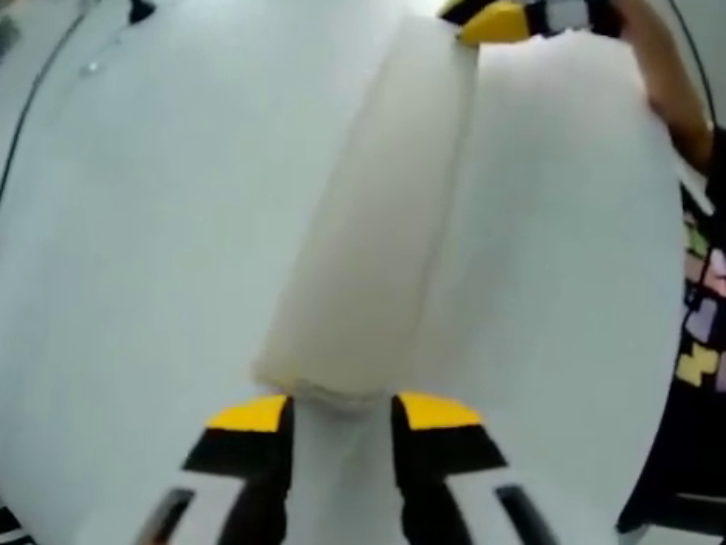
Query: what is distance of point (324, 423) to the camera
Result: Maybe 14.1 centimetres.
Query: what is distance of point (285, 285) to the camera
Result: Maybe 15.5 centimetres.
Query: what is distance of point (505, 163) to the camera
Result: Maybe 17.9 centimetres.
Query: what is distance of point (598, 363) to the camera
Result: Maybe 15.3 centimetres.
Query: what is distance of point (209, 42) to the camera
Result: Maybe 19.8 centimetres.
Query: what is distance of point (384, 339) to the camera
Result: Maybe 12.3 centimetres.
